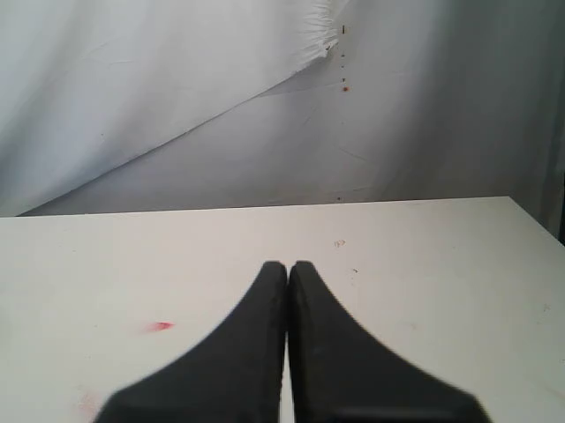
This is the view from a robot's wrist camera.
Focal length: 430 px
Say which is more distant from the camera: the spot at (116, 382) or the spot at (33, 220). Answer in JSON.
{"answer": "spot at (33, 220)"}
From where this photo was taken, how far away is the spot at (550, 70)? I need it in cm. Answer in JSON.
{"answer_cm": 87.3}
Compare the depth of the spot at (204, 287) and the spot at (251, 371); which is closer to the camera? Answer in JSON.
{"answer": "spot at (251, 371)"}
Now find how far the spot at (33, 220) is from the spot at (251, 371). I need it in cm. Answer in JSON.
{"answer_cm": 74.6}
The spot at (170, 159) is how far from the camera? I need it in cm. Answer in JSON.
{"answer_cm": 94.3}
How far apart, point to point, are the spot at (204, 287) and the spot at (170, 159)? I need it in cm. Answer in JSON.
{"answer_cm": 49.0}
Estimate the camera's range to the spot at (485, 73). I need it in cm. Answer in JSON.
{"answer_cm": 87.8}
